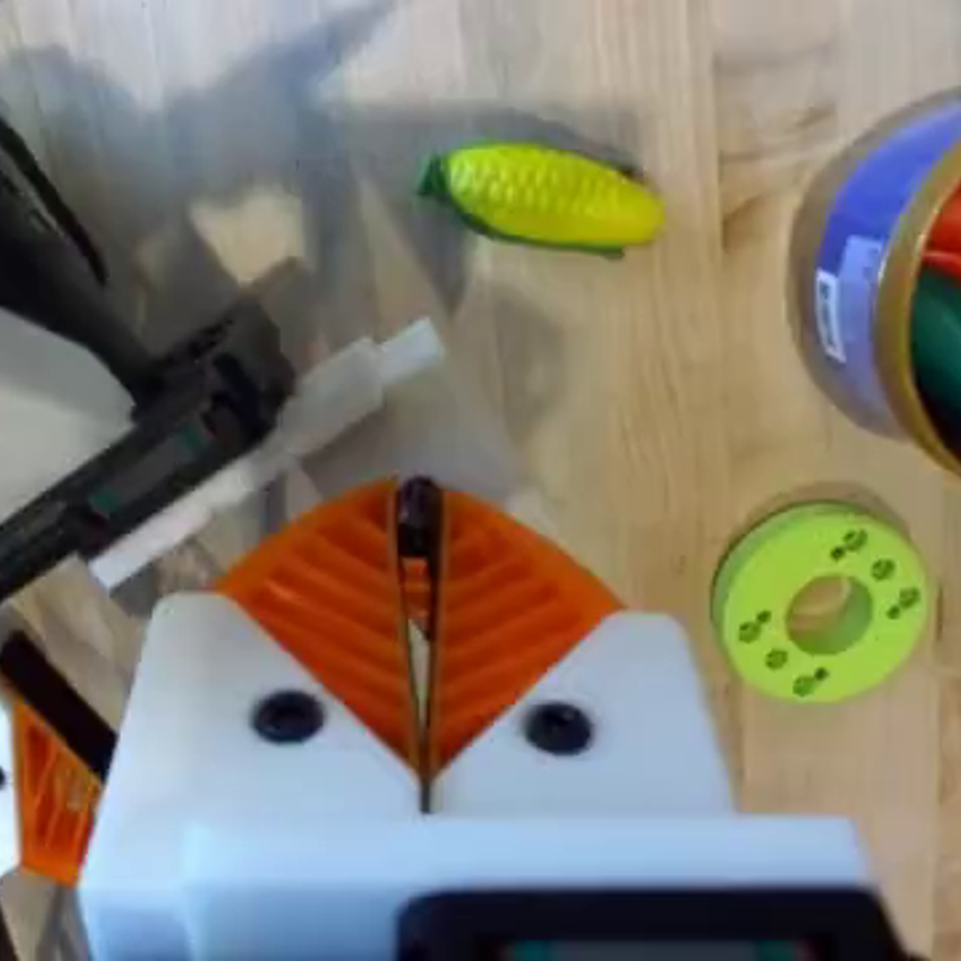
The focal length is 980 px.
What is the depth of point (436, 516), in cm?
18.2
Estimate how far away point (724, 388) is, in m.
0.400
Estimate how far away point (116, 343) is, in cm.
20.6
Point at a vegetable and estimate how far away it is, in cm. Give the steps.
Pixel: (532, 196)
Edge pixels: (423, 178), (664, 213)
Apparent size = √((664 − 423)² + (213 − 178)²) = 244 px
True size ≈ 8.8 cm
Depth = focal length × true size / apparent size = 980 × 8.8 / 244 = 35.3 cm
